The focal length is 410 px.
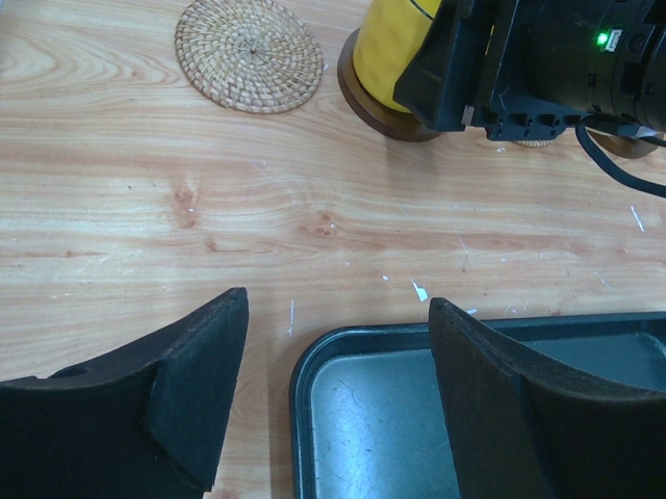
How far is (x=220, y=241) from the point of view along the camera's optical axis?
253 millimetres

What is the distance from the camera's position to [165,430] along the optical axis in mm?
81

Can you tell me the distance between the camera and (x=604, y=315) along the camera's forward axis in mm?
302

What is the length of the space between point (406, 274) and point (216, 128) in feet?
0.542

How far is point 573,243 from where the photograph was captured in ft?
1.138

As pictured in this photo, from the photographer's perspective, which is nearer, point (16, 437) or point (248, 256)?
point (16, 437)

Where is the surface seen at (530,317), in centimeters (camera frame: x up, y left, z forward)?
(-4.9, -14.6, 30.9)

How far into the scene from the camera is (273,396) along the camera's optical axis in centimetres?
23.5

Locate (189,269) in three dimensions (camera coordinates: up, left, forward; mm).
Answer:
(-10, 89, 243)

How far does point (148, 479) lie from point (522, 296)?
0.297 metres

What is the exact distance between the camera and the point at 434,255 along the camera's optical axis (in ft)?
0.983

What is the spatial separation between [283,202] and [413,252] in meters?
0.099

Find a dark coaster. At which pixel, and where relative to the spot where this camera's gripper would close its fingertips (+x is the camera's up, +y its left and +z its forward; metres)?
(380, 109), offset (0.129, -0.032, 0.162)

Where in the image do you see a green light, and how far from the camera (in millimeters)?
(602,40), 149 millimeters

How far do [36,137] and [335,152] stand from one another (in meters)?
0.187

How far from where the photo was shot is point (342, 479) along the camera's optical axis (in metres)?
0.233

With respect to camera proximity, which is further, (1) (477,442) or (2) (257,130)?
(2) (257,130)

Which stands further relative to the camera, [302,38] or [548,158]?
[548,158]

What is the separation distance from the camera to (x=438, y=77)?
22.6cm
